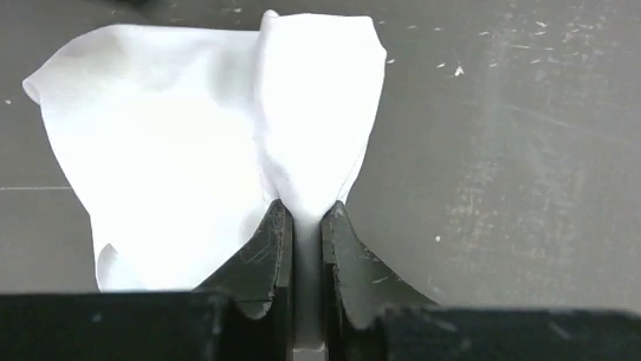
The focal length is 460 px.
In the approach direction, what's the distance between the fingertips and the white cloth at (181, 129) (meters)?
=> roughly 0.026 meters
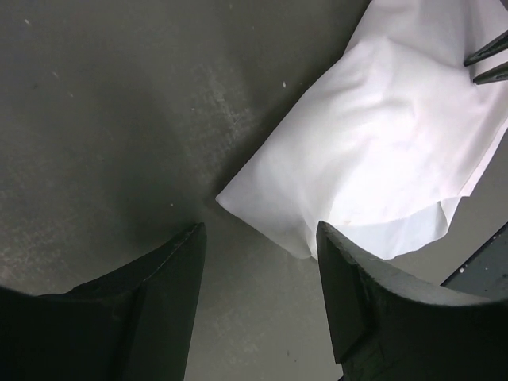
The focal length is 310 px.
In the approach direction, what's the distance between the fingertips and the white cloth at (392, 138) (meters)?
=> roughly 0.070 meters
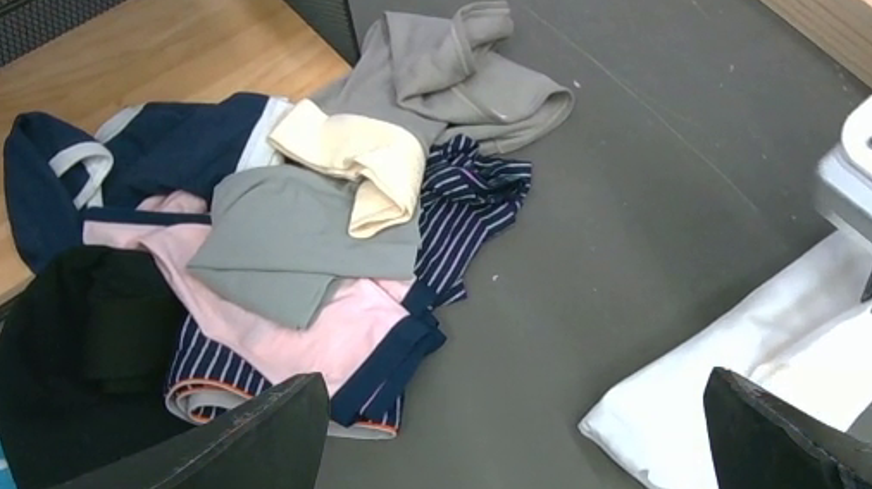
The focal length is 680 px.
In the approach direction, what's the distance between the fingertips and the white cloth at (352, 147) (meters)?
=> roughly 0.237 meters
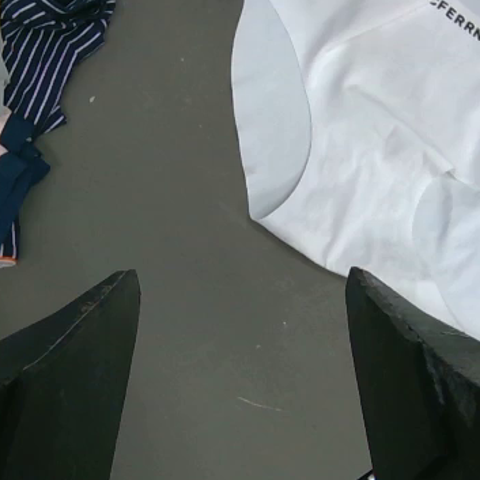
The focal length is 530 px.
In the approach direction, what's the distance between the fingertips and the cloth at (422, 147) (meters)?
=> roughly 0.180 meters
